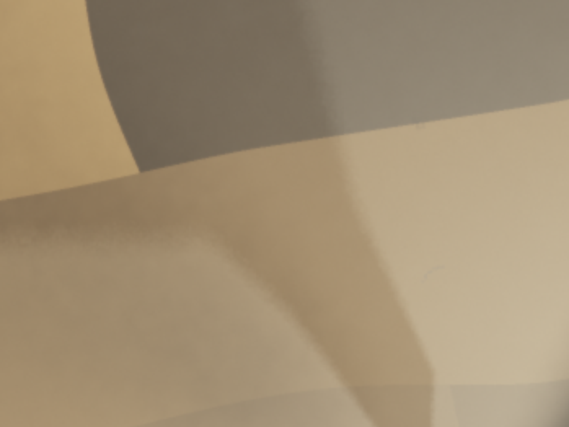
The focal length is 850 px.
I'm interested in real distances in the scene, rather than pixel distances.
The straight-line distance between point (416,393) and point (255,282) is 31 millimetres.
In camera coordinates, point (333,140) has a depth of 124 millimetres.
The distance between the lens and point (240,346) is 130 millimetres.
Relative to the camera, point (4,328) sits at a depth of 127 millimetres.
